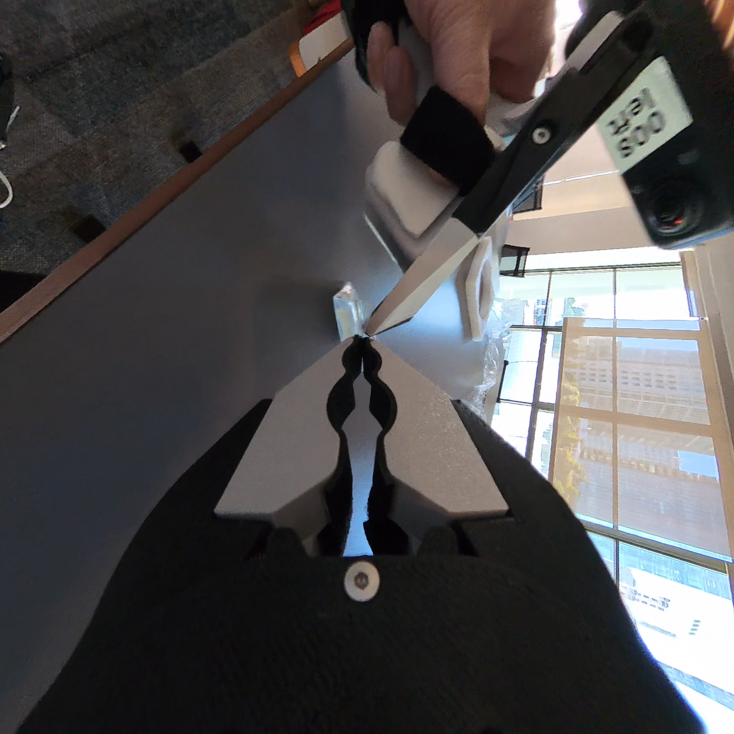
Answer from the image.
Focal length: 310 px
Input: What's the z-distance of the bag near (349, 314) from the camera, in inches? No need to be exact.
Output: Maybe 7 in.
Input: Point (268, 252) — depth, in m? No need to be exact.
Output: Somewhere near 0.13 m.
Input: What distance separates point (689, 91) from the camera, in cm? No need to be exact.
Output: Looks like 12 cm.
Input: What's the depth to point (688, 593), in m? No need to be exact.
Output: 2.44 m from the camera.
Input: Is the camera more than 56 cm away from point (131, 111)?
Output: yes
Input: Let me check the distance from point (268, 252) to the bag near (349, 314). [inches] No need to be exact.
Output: Roughly 2 in.
